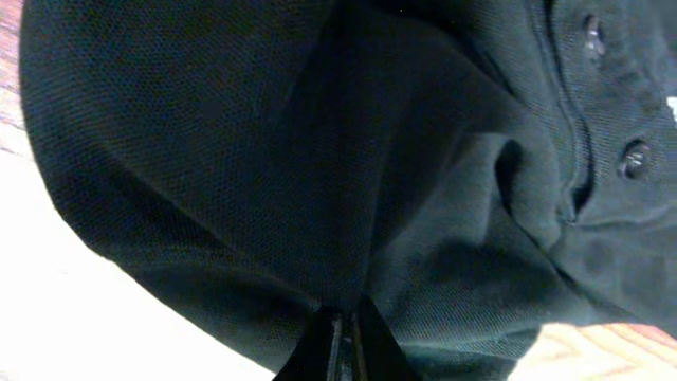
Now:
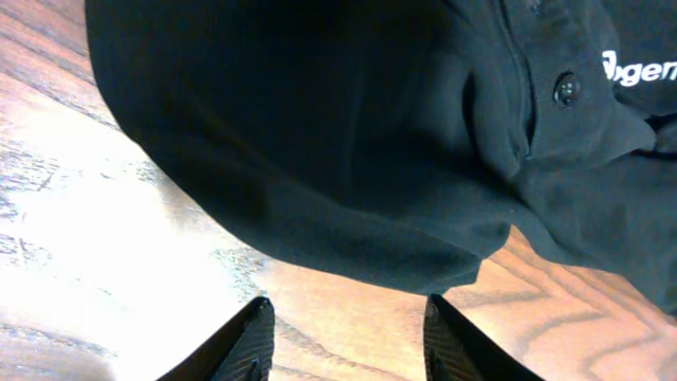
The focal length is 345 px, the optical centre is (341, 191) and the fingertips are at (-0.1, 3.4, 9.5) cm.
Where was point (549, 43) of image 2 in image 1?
[615, 105]
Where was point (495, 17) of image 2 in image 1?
[546, 69]
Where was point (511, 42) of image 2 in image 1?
[566, 103]
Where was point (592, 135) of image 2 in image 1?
[657, 209]
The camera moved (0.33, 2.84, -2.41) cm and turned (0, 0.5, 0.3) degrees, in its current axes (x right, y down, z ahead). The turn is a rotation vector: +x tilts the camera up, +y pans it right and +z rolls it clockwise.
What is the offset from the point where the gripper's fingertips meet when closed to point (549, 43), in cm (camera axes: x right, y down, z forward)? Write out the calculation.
Same point in image 1: (615, 105)
Lens distortion: small
With the camera's turn undone = (615, 105) rotated by (0, -0.5, -0.3) degrees = (610, 104)
Disparity in x = 610 - 549 = 61 px
Pixels from centre = 610 - 341 = 269 px
Depth = (focal length · move right - pixels from centre · move ahead) / disparity = (345 · 0.33 - 269 · (-2.41)) / 61 = (113.85 - (-648.29)) / 61 = 762.14 / 61 = 12.5 cm
Right of the camera ≈ 7.7 cm
Down from the camera ≈ -5.4 cm
Offset = (right, down, depth) - fingertips = (7.7, -5.4, 12.5) - (-0.1, 3.4, 9.5) = (7.8, -8.8, 3.0) cm
Is that point where the fingertips would close? no
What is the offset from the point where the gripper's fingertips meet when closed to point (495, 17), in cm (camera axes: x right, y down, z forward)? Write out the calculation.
Same point in image 1: (546, 69)
Lens distortion: small
With the camera's turn undone = (546, 69) rotated by (0, -0.5, -0.3) degrees = (541, 69)
Disparity in y = 69 - 17 = 52 px
Pixels from centre = 69 - 191 = -122 px
Depth = (focal length · move down - pixels from centre · move ahead) / disparity = (345 · 2.84 - (-122) · (-2.41)) / 52 = (979.8 - 294.02) / 52 = 685.78 / 52 = 13.2 cm
Right of the camera = (x - centre x) · depth / focal length = (495 - 341) · 13.2 / 345 = 5.9 cm
Down from the camera = (y - centre y) · depth / focal length = (17 - 191) · 13.2 / 345 = -6.7 cm
Offset = (right, down, depth) - fingertips = (5.9, -6.7, 13.2) - (-0.1, 3.4, 9.5) = (6.0, -10.1, 3.7) cm
Is that point where the fingertips would close? no
